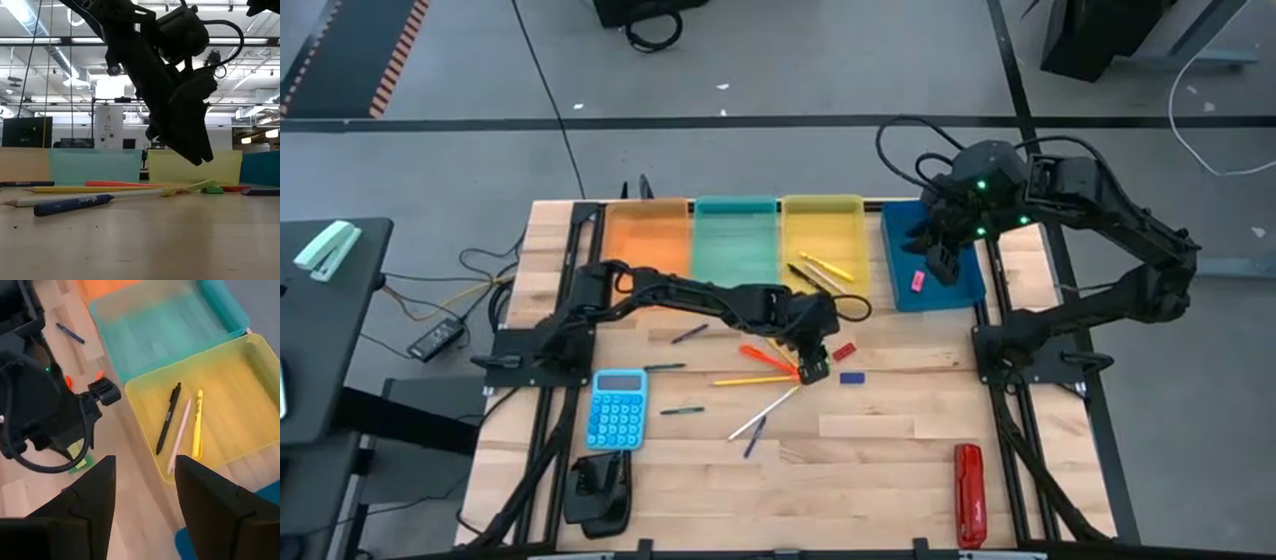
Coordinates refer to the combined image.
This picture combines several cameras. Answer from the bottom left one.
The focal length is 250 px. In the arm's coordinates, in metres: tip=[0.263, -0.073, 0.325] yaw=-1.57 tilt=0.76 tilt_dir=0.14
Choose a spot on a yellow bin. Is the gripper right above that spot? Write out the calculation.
Yellow bin: pixel (268, 382)
Where the gripper would land: (157, 510)
Error right in the picture ~ 0.207 m
Error up in the picture ~ 0.214 m
Picture right, in the arm's axes = (cos(yaw), sin(yaw)) = (cos(-1.57), sin(-1.57)) = (0.001, -1.000)
Picture up, in the arm's axes = (-sin(yaw), cos(yaw)) = (1.000, 0.001)
Move = error right * picture right + error up * picture up = 0.207 * (0.001, -1.000) + 0.214 * (1.000, 0.001) = (0.214, -0.207) m
New position = tip + move = (0.263, -0.073) + (0.214, -0.207) = (0.477, -0.280) m
Length of the move = sqrt(0.214**2 + (-0.207)**2) = 0.298 m
Lined up (within 0.02 m)? 0.298 >= 0.02, so no
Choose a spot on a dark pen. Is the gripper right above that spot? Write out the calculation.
Dark pen: pixel (169, 417)
Where the gripper would land: (157, 510)
Error right in the picture ~ 0.028 m
Error up in the picture ~ 0.157 m
Picture right, in the arm's axes = (cos(yaw), sin(yaw)) = (cos(-1.57), sin(-1.57)) = (0.001, -1.000)
Picture up, in the arm's axes = (-sin(yaw), cos(yaw)) = (1.000, 0.001)
Move = error right * picture right + error up * picture up = 0.028 * (0.001, -1.000) + 0.157 * (1.000, 0.001) = (0.157, -0.028) m
New position = tip + move = (0.263, -0.073) + (0.157, -0.028) = (0.420, -0.101) m
Length of the move = sqrt(0.157**2 + (-0.028)**2) = 0.159 m
Lined up (within 0.02 m)? 0.159 >= 0.02, so no
